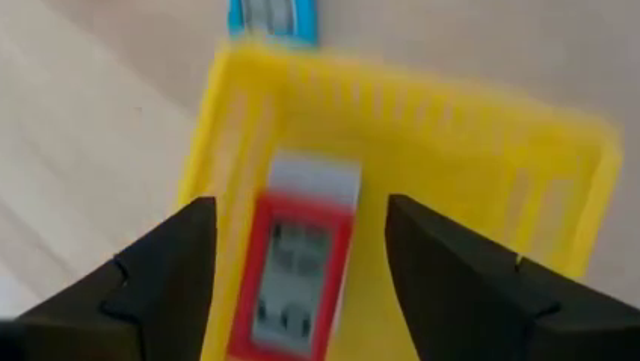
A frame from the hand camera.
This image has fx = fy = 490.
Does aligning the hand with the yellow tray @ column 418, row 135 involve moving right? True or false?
true

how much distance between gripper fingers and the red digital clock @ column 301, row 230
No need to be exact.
6 cm

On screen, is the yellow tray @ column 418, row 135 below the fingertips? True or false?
false

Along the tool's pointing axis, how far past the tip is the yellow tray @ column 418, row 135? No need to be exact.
7 cm

